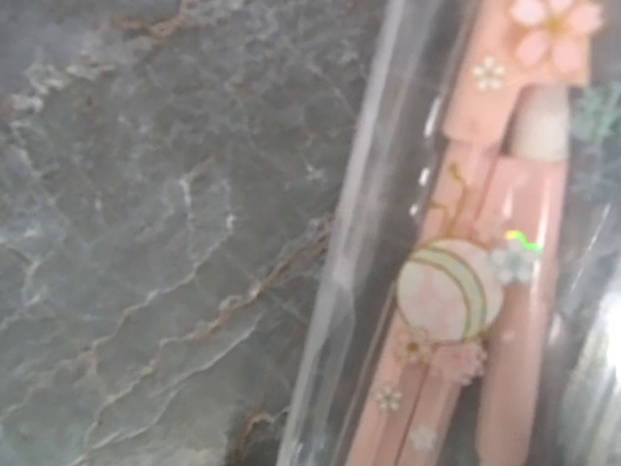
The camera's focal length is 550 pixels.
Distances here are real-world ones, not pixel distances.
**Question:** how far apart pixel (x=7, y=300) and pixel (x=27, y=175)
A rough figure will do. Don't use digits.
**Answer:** Two centimetres

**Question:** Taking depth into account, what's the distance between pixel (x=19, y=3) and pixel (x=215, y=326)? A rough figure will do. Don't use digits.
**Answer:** Five centimetres

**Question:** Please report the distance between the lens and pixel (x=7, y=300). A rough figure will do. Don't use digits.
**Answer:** Ten centimetres

